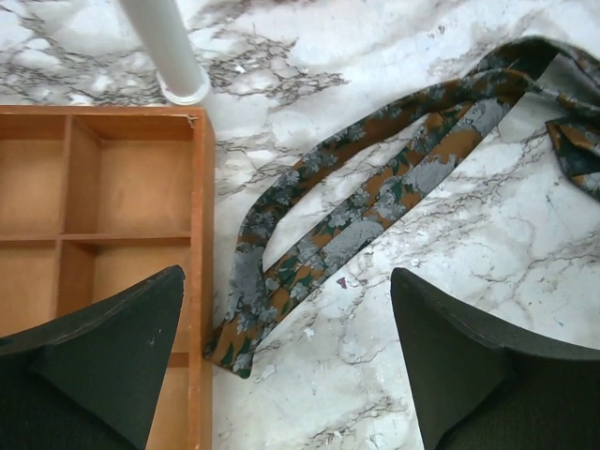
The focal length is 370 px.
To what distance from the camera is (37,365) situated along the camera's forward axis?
0.220 ft

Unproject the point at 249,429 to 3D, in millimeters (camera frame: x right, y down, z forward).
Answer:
(-39, 147, 268)

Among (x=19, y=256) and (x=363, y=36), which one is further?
(x=363, y=36)

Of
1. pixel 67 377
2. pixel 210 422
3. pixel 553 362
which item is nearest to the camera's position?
pixel 553 362

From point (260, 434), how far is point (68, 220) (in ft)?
0.657

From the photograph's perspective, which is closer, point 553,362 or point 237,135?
point 553,362

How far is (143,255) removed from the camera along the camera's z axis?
0.903 ft

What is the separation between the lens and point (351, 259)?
0.290 meters

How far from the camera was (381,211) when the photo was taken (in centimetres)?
29.4

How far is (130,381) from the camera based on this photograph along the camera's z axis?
10.3cm

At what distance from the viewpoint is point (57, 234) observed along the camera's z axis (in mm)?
230

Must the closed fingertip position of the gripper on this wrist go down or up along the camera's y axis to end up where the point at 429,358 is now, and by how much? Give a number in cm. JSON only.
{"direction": "down", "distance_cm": 1.8}

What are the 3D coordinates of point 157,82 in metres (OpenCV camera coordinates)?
(-0.120, -0.121, 0.300)

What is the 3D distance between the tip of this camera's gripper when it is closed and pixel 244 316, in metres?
0.099

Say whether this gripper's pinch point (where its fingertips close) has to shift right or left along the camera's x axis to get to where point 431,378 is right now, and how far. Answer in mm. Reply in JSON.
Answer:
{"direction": "right", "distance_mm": 43}

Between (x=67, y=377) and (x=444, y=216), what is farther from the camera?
(x=444, y=216)

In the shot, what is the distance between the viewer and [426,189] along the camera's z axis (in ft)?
0.986

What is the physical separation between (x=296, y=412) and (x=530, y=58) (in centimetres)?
35.3

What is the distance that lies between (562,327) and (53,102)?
45.0 centimetres

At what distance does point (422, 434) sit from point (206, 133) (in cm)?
21.9

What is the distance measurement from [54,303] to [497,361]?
24.6 cm

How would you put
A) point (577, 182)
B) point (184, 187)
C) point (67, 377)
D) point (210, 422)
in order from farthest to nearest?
point (577, 182) → point (184, 187) → point (210, 422) → point (67, 377)

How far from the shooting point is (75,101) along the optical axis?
11.51 inches

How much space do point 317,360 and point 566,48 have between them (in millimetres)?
335

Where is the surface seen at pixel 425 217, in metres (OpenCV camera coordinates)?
(0.100, -0.010, 0.302)

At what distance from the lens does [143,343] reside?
0.363 ft

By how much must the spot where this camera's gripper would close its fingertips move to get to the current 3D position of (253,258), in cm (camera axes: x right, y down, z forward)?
(-2.8, 0.1, 10.8)
